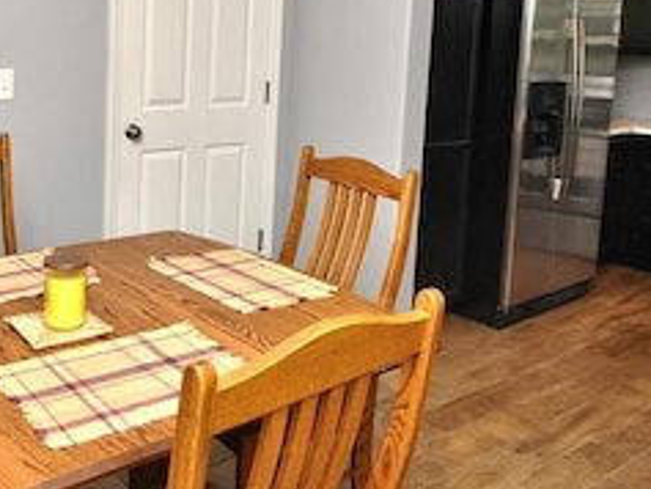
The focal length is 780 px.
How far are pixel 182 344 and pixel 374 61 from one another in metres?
2.05

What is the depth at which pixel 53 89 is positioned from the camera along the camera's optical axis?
2884 millimetres

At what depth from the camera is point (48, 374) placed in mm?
1410

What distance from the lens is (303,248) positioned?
3736mm

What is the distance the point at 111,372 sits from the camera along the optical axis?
4.72 ft

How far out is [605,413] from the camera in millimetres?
3263

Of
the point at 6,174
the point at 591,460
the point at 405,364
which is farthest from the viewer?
the point at 591,460

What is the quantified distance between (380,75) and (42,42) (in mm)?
1402

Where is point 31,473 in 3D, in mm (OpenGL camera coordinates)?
(-424, -320, -1138)

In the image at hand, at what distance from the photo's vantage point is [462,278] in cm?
405

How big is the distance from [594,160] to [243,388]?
3.81 m

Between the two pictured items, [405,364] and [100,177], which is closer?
[405,364]

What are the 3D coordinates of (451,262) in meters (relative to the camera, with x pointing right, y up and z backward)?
(0.59, -0.06, -3.94)

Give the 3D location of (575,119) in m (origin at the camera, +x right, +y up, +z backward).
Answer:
(1.26, 0.66, -4.10)

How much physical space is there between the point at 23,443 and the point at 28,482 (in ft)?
0.33

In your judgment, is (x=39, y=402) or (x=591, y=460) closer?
(x=39, y=402)

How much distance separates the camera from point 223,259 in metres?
2.14

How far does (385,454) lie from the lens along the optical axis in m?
1.25

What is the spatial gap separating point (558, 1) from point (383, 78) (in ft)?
3.69

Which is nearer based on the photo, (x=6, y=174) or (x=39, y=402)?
(x=39, y=402)

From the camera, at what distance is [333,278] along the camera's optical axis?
2.34 meters

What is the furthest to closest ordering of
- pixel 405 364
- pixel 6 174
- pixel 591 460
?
pixel 591 460
pixel 6 174
pixel 405 364

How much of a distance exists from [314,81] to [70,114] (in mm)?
1158
